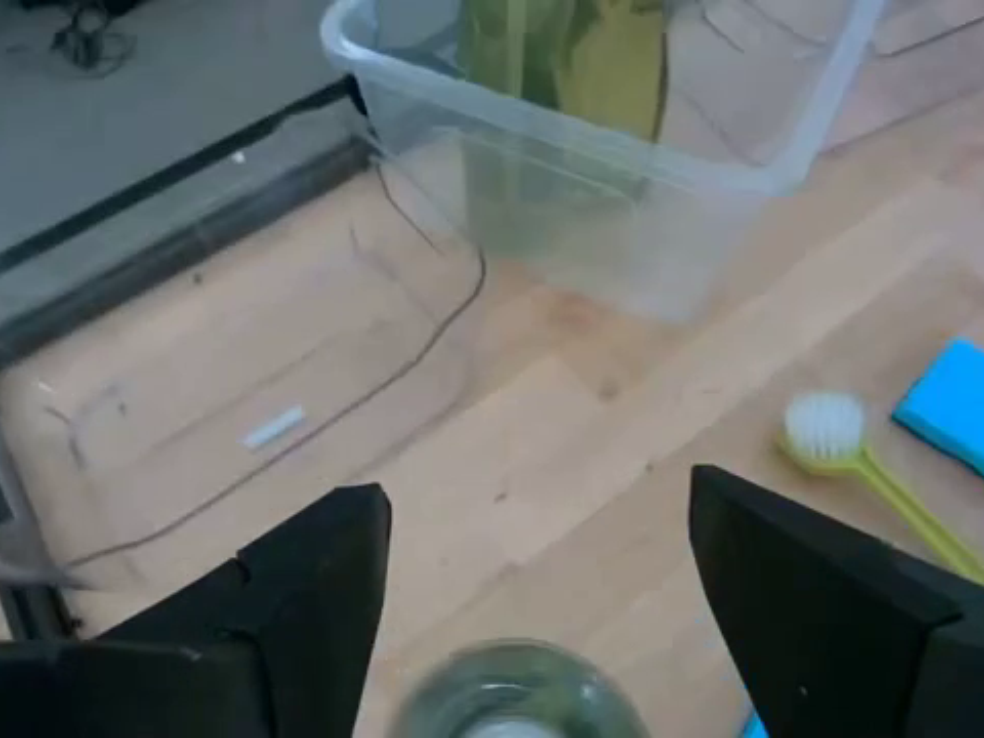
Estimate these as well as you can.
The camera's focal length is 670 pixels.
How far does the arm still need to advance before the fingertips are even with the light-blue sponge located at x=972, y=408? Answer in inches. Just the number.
9.4
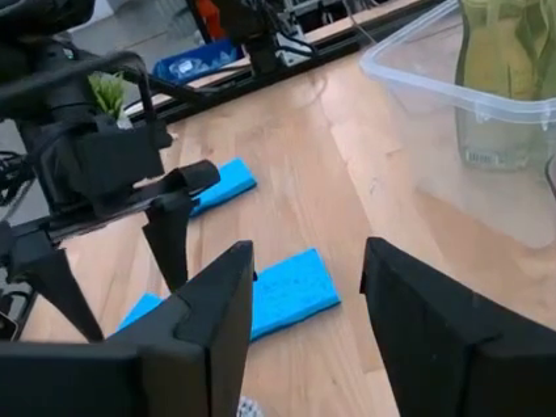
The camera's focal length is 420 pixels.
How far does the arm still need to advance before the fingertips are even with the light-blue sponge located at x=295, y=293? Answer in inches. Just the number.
8.6
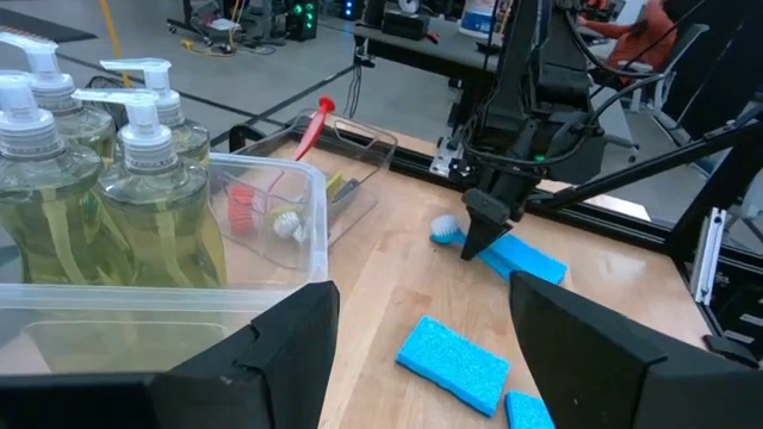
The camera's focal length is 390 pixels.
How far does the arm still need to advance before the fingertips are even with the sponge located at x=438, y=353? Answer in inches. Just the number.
8.9
